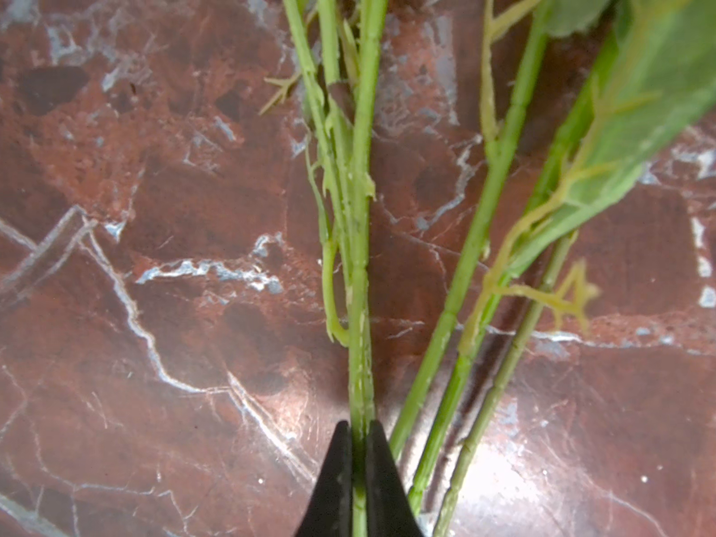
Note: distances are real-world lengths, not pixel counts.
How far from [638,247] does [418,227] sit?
0.07 m

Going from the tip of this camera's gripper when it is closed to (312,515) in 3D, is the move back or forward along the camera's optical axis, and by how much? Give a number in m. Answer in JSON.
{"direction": "back", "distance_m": 0.033}

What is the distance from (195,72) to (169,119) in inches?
0.69

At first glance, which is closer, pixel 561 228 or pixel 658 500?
pixel 561 228

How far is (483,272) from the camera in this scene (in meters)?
0.10

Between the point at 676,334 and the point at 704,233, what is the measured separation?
0.102ft

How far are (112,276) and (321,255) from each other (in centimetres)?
8.1

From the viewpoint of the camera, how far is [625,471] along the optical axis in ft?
0.34

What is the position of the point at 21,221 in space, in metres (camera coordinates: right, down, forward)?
(-0.128, -0.017, 0.115)

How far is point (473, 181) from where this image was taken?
0.10 meters

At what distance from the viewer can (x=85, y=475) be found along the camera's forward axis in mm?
126

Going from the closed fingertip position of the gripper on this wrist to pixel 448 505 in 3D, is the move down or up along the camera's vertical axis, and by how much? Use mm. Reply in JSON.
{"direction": "down", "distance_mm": 32}

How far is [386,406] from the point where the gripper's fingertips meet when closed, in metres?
0.02

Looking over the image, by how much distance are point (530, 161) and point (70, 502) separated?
219mm

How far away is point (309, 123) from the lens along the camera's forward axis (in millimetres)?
101

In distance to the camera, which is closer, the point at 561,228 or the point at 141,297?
the point at 561,228

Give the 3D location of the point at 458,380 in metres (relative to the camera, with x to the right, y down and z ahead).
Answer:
(0.035, 0.037, 0.105)

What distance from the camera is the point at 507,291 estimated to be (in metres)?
0.10

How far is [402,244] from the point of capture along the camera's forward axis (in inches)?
4.03

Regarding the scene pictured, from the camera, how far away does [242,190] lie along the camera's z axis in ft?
0.35

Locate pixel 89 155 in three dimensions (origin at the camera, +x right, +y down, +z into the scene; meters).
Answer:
(-0.098, -0.038, 0.109)

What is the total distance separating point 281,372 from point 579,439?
0.356 feet

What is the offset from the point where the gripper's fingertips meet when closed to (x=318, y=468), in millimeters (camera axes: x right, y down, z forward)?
(-15, 21, 21)

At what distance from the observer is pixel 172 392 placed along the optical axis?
0.12m
